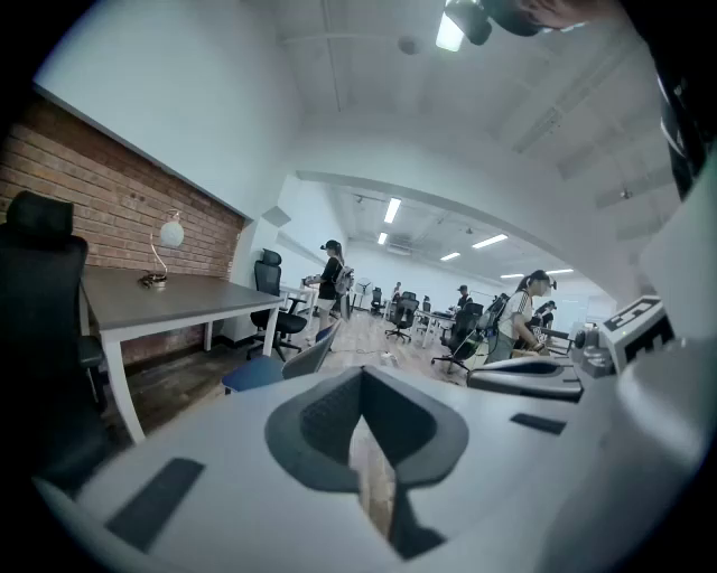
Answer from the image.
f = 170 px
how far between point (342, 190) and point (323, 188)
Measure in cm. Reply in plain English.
Approximately 59 centimetres.
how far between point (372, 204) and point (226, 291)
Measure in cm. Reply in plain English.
Approximately 374 centimetres.
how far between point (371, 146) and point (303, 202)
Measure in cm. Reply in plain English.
Approximately 140 centimetres.
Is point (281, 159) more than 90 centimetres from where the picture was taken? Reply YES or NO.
YES.
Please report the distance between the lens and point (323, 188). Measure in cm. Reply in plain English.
The camera is 305 centimetres from point (323, 188).
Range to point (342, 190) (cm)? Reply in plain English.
Somewhere near 349 centimetres.
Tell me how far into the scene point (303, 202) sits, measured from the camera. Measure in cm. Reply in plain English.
About 248 centimetres.
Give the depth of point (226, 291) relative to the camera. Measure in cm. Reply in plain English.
About 96 centimetres from the camera.
